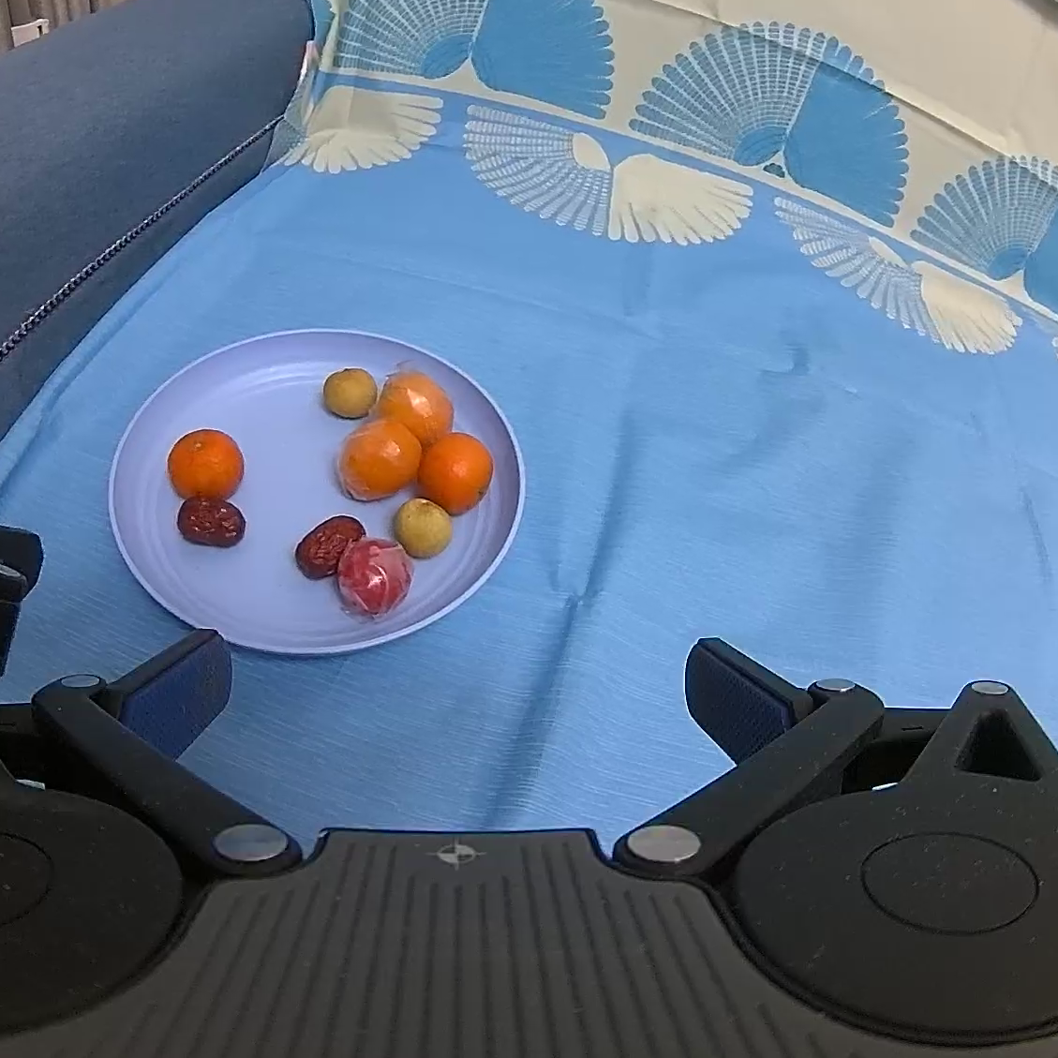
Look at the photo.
Question: Starting from the centre of the picture, which direction leads toward the plate at pixel column 254, row 391, left or right?
Answer: left

Question: When packing a bag, which of the plate at pixel column 254, row 391 or the plastic-wrapped red apple at pixel column 373, row 576 is the bulkier item to fit in?
Answer: the plate

Question: Should the camera swing left or right to carry the plate at pixel column 254, row 391 away from the centre of the view?
Answer: right

Question: In the sentence 'the plate at pixel column 254, row 391 is ___ than the plastic-wrapped red apple at pixel column 373, row 576', which word makes the sentence false, smaller or bigger?
Answer: smaller

